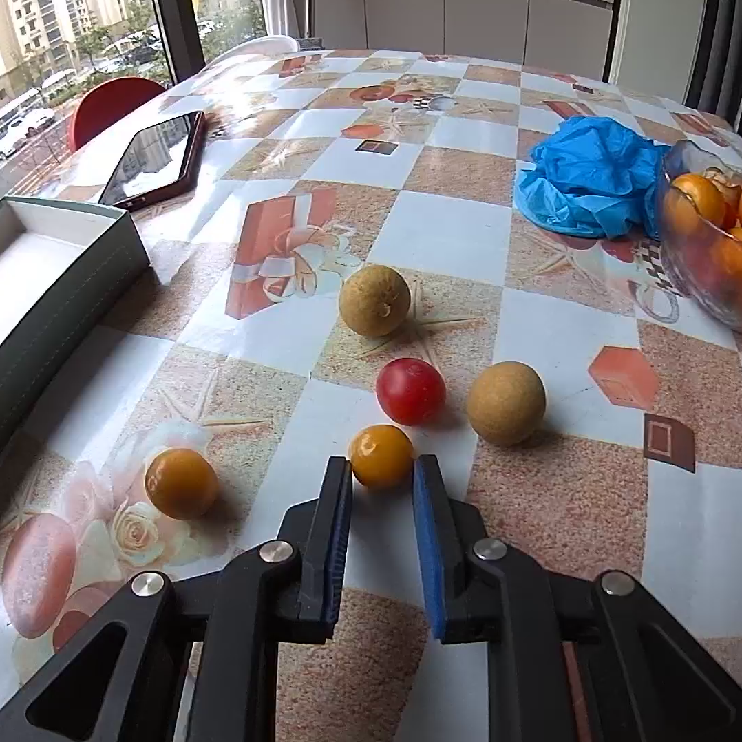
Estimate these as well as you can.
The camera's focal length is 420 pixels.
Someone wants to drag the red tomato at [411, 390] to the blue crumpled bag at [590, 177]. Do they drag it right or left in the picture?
right

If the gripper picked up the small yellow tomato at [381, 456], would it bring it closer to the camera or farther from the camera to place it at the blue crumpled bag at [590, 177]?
farther

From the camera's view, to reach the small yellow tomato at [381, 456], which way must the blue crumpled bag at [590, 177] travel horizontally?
left

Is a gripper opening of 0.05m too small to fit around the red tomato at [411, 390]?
nope

